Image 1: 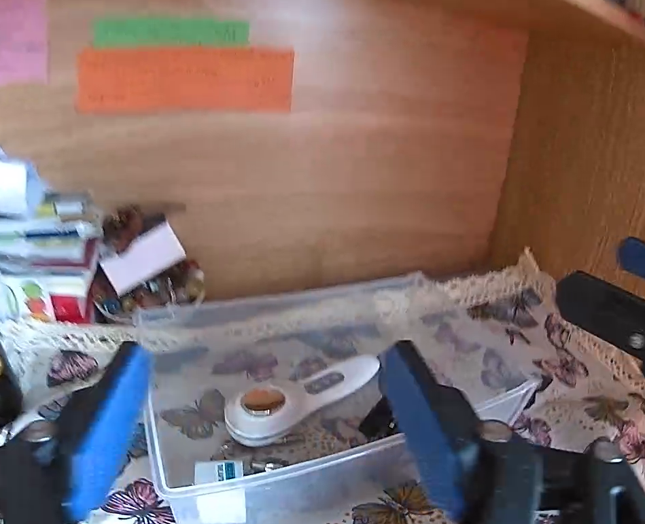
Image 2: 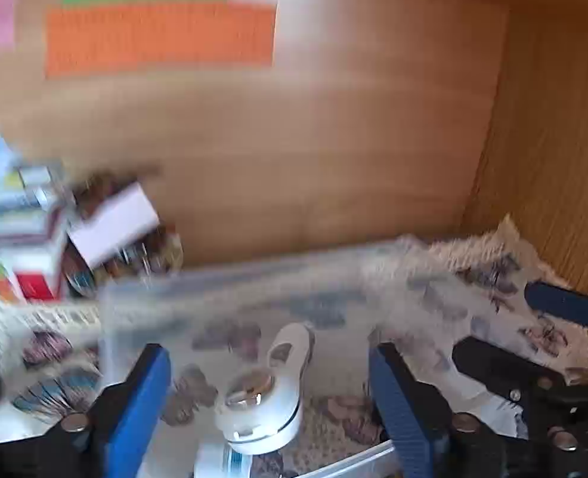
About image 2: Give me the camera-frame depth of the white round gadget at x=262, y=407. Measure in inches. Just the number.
7.6
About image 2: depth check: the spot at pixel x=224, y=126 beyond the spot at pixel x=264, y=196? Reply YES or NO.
NO
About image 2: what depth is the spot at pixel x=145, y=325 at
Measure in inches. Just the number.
10.8
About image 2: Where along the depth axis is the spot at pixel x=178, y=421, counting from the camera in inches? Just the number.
8.4
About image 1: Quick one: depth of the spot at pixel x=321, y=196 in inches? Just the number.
17.9
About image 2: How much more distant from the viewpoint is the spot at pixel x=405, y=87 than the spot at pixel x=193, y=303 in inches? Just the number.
3.0
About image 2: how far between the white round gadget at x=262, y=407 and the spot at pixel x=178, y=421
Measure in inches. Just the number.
2.6
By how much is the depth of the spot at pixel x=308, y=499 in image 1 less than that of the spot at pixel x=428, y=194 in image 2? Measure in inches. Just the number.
9.7
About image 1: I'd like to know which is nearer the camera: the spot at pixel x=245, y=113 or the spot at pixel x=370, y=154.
spot at pixel x=245, y=113
